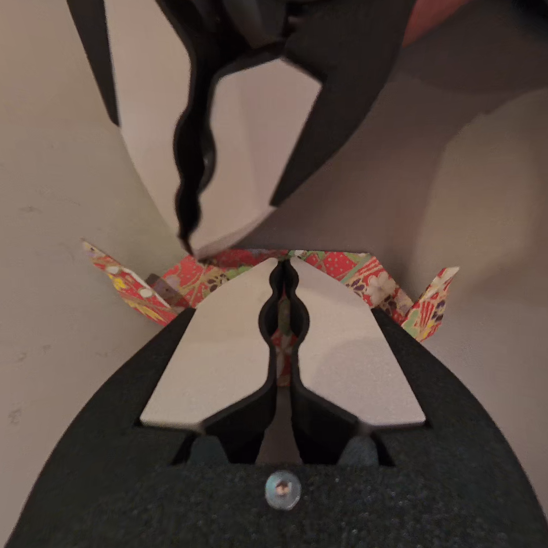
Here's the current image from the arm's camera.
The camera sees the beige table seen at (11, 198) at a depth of 15.6 centimeters.
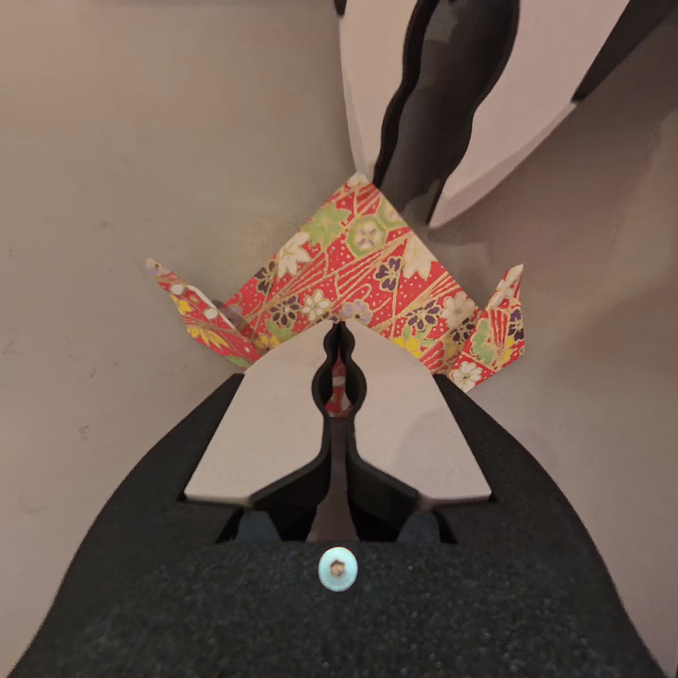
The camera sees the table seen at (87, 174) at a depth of 16.1 centimeters.
